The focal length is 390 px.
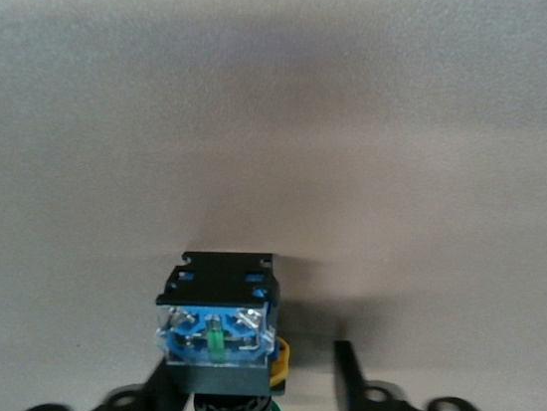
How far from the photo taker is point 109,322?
15.7 centimetres

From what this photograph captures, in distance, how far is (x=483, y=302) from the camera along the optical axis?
0.137m

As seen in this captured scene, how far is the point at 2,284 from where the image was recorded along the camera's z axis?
0.499 ft

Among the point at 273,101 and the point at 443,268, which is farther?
the point at 443,268

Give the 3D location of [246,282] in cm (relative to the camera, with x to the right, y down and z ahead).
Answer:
(-0.9, 2.4, 12.2)

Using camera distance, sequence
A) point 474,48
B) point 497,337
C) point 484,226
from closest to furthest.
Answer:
1. point 474,48
2. point 484,226
3. point 497,337

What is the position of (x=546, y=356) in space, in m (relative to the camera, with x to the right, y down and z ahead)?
(0.108, 0.060, 0.147)

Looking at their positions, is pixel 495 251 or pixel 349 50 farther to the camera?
pixel 495 251

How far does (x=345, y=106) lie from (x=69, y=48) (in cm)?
7.9

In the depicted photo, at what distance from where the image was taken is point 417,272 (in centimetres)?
13.4

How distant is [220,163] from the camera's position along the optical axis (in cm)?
12.2

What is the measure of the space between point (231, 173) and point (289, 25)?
46mm

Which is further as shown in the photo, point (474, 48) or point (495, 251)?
point (495, 251)

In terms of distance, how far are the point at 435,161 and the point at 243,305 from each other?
0.072 m

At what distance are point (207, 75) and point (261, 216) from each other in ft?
0.155

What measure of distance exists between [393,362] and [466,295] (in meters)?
0.042

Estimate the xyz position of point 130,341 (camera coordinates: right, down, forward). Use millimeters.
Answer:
(-60, 57, 161)

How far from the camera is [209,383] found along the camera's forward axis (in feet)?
0.410

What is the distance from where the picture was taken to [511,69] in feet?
0.335

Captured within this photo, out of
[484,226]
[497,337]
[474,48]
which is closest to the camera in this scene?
[474,48]

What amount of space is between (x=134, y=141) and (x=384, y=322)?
0.110 metres

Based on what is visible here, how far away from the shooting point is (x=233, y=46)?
0.106 m

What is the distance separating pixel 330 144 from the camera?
4.57 inches
